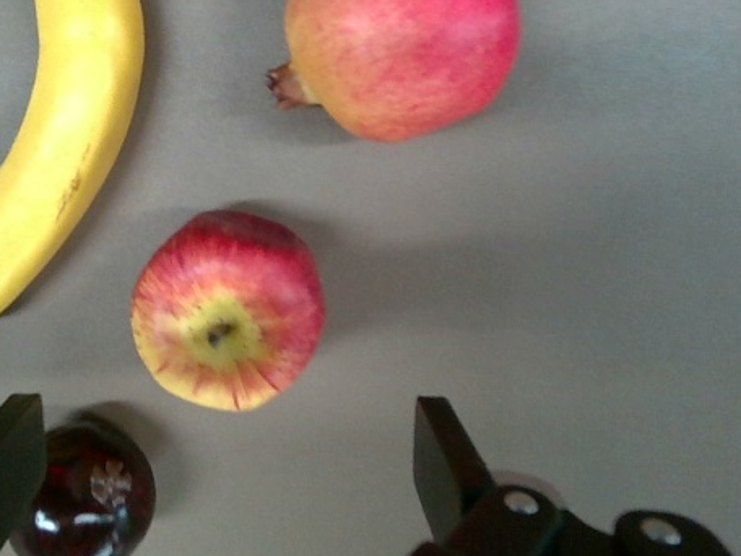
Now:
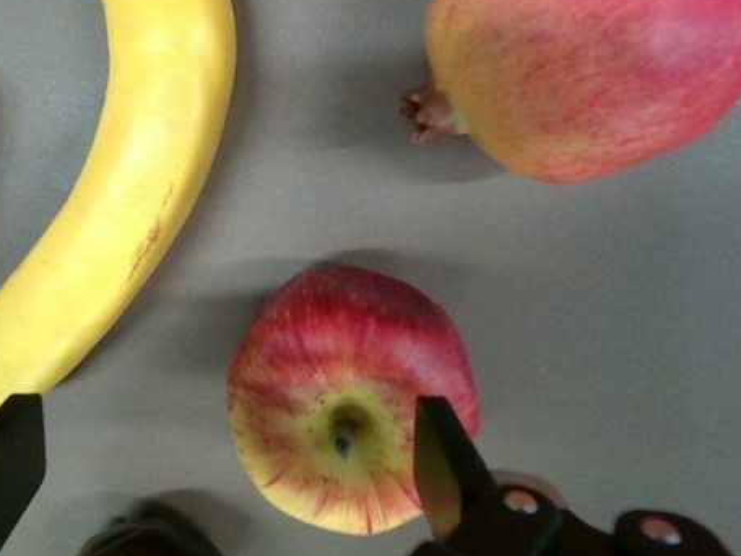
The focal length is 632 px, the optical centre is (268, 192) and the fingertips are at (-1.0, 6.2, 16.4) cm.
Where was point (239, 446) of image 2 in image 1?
[137, 343]
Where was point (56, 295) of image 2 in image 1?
out of view
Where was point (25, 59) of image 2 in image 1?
out of view
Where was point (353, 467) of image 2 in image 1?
[222, 356]
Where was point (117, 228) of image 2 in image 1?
[46, 179]
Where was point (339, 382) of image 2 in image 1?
[211, 292]
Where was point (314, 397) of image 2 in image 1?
[192, 303]
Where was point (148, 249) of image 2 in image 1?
[72, 196]
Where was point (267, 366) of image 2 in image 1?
[157, 281]
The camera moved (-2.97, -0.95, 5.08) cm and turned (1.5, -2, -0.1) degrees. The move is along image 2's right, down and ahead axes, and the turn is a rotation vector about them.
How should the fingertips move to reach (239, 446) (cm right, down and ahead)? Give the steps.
Same point in image 1: (137, 343)
Lens distortion: small
Corrected for the turn = (137, 343) rotated by (-1.5, 2, 0.1) degrees = (159, 359)
Shift in y = 359 - 446 = -87 px
Pixels from centre = 359 - 192 = 167 px
Depth = (focal length * move down - pixels from centre * move ahead) / shift = (632 * (-0.95) - 167 * 5.08) / (-87) = (-600.4 - 848.36) / (-87) = -1448.76 / (-87) = 16.7 cm
Right of the camera = (x - centre x) * depth / focal length = (239 - 268) * 16.7 / 632 = -0.8 cm
Down from the camera = (y - centre y) * depth / focal length = (446 - 192) * 16.7 / 632 = 6.7 cm
Offset = (right, down, depth) - fingertips = (-0.8, 6.7, 16.7) - (-1.0, 6.2, 16.4) = (0.2, 0.5, 0.3) cm
Is that point where the fingertips would close? yes
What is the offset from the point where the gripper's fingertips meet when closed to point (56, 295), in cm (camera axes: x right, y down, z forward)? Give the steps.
Same point in image 1: out of view, so can't triangulate
Depth by eye ~ 19.4 cm
Right of the camera = (x - centre x) * depth / focal length = (56 - 268) * 19.4 / 632 = -6.5 cm
Down from the camera = (y - centre y) * depth / focal length = (295 - 192) * 19.4 / 632 = 3.2 cm
Offset = (right, down, depth) - fingertips = (-6.5, 3.2, 19.4) - (-1.0, 6.2, 16.4) = (-5.5, -3.0, 3.0) cm
Is that point where the fingertips would close? no
